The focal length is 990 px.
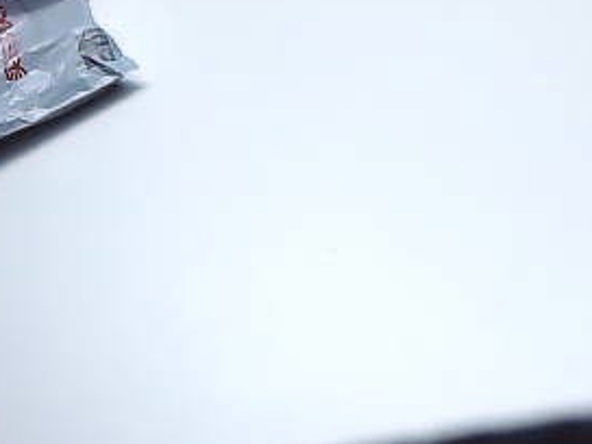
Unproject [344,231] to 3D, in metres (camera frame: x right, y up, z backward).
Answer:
(0.024, -0.005, -0.478)

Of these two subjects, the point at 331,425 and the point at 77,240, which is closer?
the point at 331,425

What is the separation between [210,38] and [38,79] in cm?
13.2

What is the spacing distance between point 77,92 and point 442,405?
46.3 centimetres

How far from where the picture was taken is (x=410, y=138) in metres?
0.518

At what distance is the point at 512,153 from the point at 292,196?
12.0 cm

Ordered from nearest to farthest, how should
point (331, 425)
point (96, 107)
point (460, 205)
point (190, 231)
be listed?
point (331, 425) < point (460, 205) < point (190, 231) < point (96, 107)

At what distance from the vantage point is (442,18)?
0.609 m

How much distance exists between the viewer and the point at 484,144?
0.483 metres

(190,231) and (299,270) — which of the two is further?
(190,231)

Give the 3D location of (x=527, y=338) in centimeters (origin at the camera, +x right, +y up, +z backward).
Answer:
(8.7, -4.4, -37.0)

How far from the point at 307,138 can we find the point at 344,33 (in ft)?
0.391

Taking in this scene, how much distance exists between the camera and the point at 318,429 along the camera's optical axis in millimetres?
381

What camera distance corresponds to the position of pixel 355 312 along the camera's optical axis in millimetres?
427

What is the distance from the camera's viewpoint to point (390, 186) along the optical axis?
0.490 metres

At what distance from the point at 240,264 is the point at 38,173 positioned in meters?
0.246

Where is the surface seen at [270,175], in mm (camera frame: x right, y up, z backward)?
(-14, 26, -549)

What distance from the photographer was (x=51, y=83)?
0.744m

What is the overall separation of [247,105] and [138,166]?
0.079 m

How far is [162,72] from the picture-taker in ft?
2.400

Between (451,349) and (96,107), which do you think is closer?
(451,349)

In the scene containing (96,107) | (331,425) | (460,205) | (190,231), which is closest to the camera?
(331,425)

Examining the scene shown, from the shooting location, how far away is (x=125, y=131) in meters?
0.679
